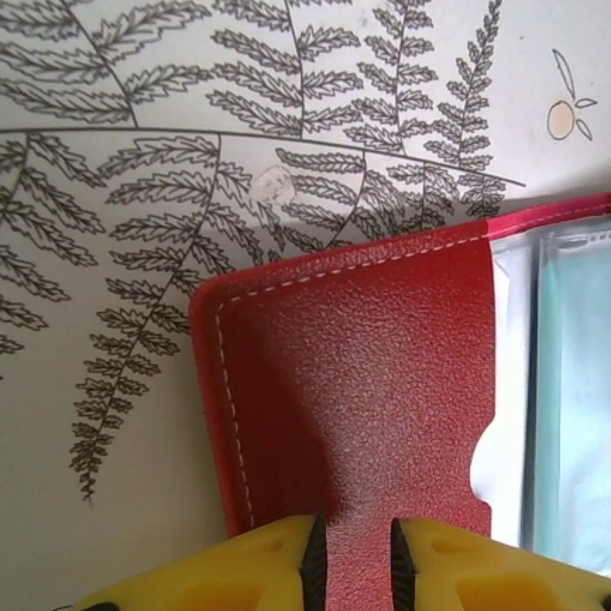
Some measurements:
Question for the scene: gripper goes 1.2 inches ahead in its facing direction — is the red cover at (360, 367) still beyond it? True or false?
False.
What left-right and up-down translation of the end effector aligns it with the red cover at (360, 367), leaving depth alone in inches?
0.0 inches to the left and 1.0 inches up to line up with the red cover at (360, 367).
